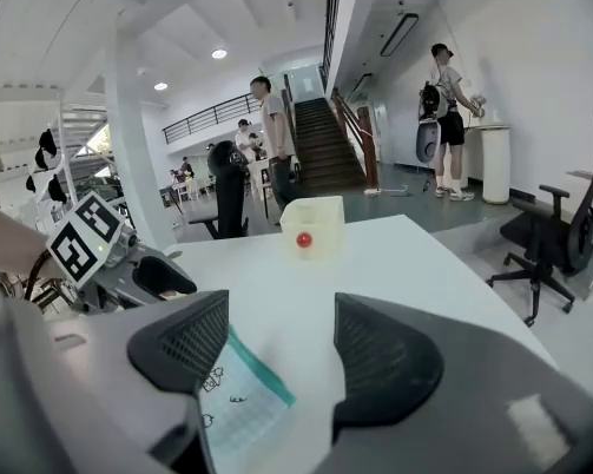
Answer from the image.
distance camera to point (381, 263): 31.8 centimetres.
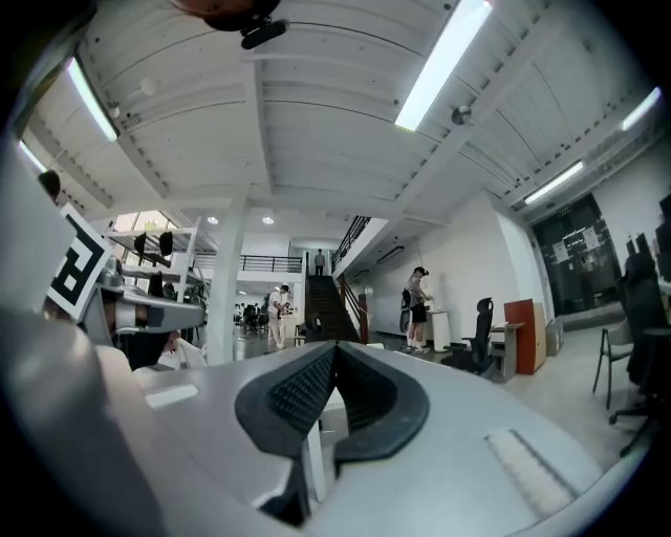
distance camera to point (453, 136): 121.9 centimetres.
